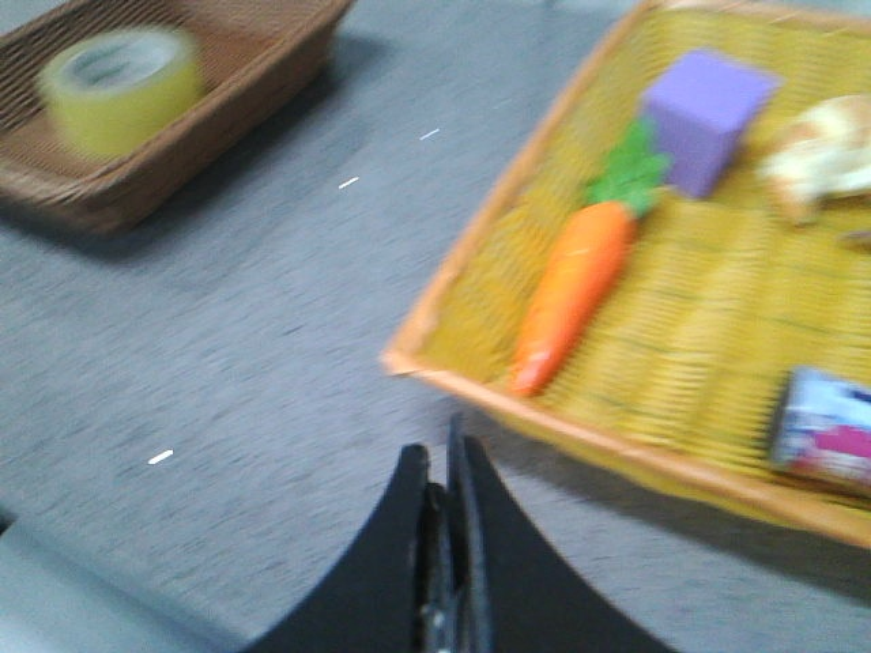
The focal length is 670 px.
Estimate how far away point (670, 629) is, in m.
0.279
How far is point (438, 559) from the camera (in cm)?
9.4
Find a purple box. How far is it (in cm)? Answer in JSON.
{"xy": [702, 102], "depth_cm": 41.8}
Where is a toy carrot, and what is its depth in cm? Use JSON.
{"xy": [588, 255], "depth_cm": 37.9}
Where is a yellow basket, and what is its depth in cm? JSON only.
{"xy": [730, 298], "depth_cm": 39.5}
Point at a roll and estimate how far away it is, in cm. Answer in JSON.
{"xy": [116, 87], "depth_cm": 49.2}
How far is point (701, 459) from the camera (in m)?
0.324
